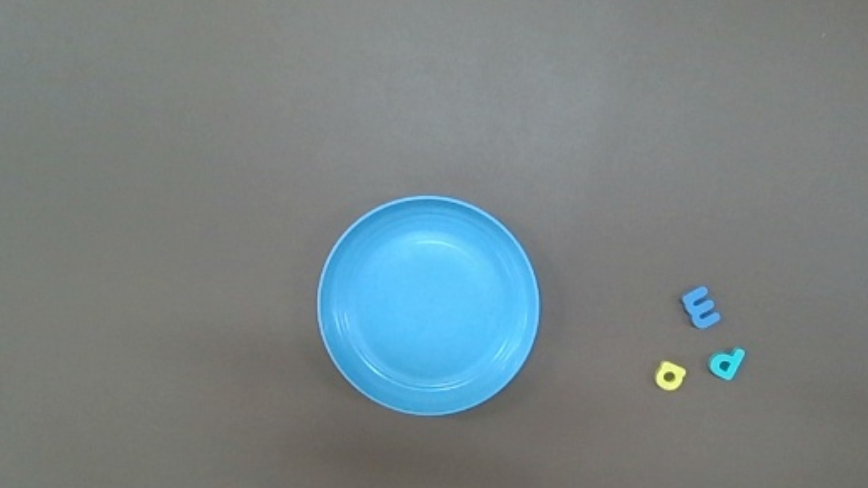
Question: Does a 10 cm opening suffice to grasp the blue plate across its width? Write 1 for yes and 0 for no.
Answer: 0

Question: What's the depth to the blue plate? Use centimeters. Just the number.
Answer: 59.9

